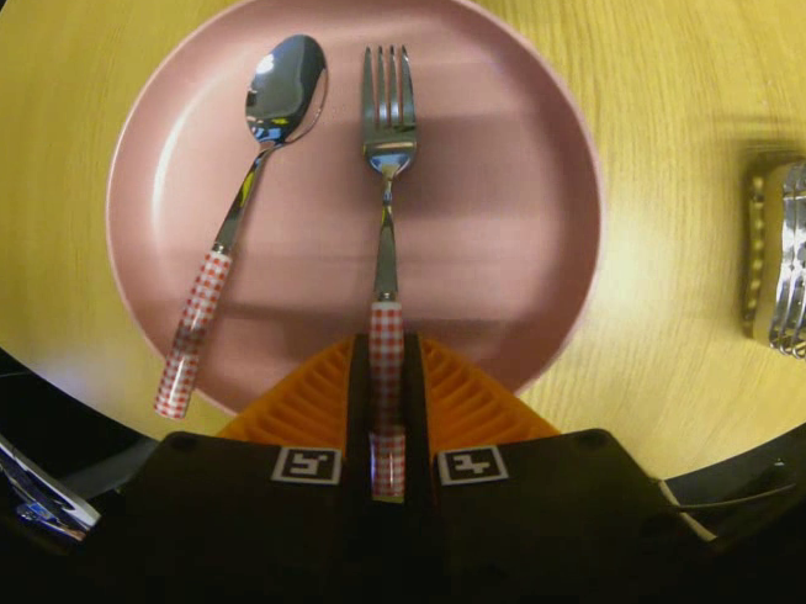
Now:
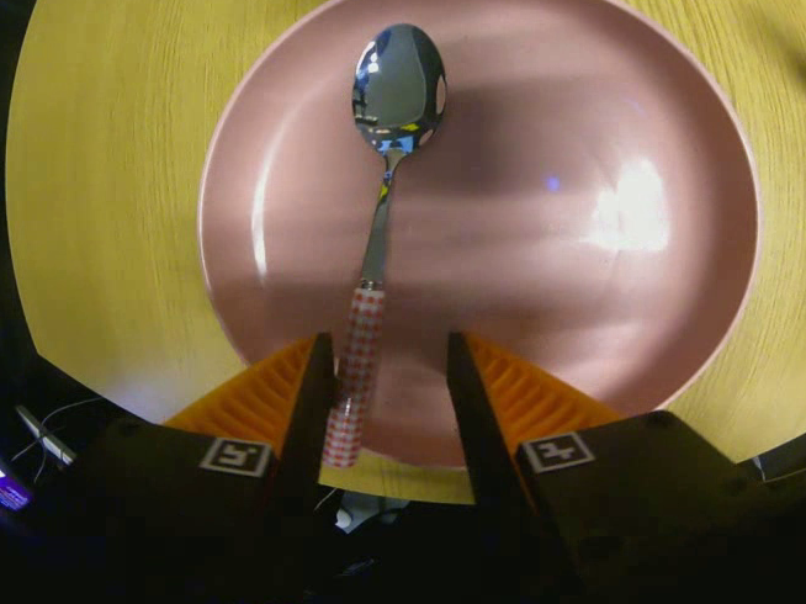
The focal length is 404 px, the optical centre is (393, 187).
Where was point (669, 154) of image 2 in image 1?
[525, 156]
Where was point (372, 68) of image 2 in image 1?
[267, 67]
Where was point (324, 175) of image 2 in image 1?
[213, 154]
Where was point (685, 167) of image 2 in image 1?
[541, 169]
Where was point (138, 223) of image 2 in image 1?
[64, 190]
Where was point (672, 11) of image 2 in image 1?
[557, 27]
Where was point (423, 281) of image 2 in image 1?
[283, 256]
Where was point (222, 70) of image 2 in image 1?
[153, 59]
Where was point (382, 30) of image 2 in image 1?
[284, 35]
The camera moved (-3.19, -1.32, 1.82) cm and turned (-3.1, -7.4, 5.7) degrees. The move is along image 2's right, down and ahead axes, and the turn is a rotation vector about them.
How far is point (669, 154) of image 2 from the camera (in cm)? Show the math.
In image 1: (525, 156)
Lens distortion: too large to triangulate
Estimated depth ≈ 11.9 cm
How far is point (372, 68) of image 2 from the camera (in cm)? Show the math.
In image 1: (267, 67)
Lens distortion: too large to triangulate
Estimated depth ≈ 14.2 cm
